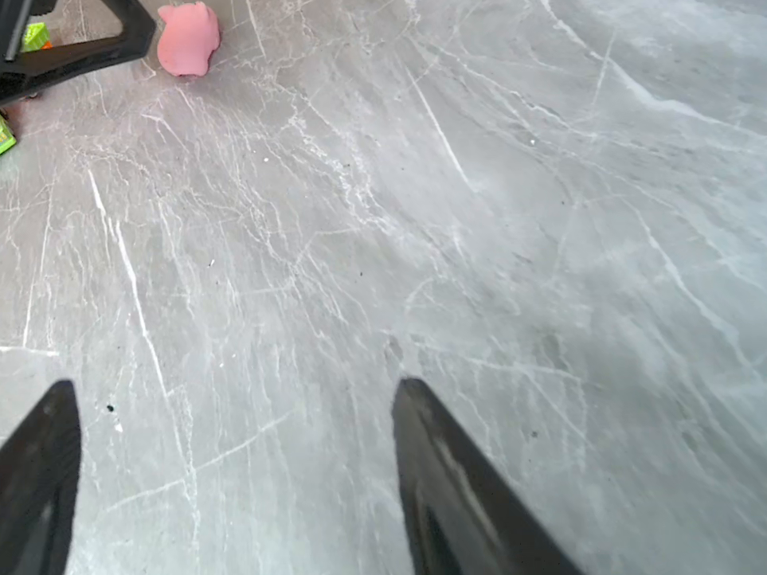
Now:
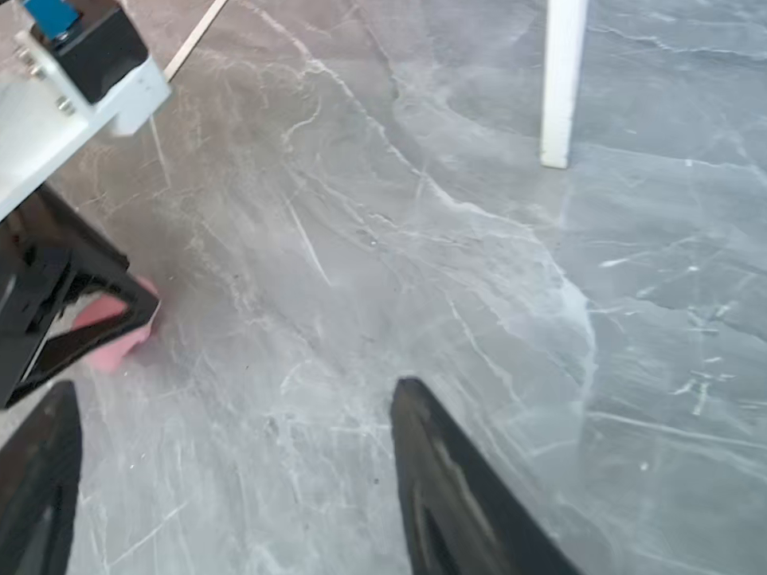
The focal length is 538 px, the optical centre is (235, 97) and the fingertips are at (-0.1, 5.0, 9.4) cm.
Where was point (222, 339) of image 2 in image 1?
[330, 237]
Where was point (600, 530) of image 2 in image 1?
out of view
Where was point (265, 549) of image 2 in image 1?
[385, 487]
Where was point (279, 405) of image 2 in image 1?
[403, 324]
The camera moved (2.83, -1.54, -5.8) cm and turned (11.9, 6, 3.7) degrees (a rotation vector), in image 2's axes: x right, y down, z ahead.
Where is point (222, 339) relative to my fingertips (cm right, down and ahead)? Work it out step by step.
In image 1: (330, 237)
Lens distortion: small
Corrected for the turn = (330, 237) rotated by (-11.9, -6, -3.7) degrees = (291, 357)
Parallax in x = 291 − 222 = 69 px
Pixels from centre = 291 − 235 = 56 px
Depth = (focal length × move right − pixels from centre × move ahead) / parallax = (538 × 2.83 − 56 × (-5.8)) / 69 = (1522.54 − (-324.8)) / 69 = 1847.34 / 69 = 26.8 cm
Right of the camera ≈ -0.6 cm
Down from the camera ≈ 11.2 cm
From the fingertips = (right, down, depth) − fingertips = (-0.6, 11.2, 26.8) − (-0.1, 5.0, 9.4) = (-0.5, 6.2, 17.4) cm
Between the fingers? no
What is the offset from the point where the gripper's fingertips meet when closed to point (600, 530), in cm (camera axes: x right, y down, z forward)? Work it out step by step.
In image 1: out of view, so can't triangulate
Depth by eye ≈ 18.2 cm
Right of the camera ≈ 12.4 cm
Down from the camera ≈ 13.8 cm
From the fingertips = (right, down, depth) − fingertips = (12.4, 13.8, 18.2) − (-0.1, 5.0, 9.4) = (12.5, 8.8, 8.8) cm
Between the fingers? no
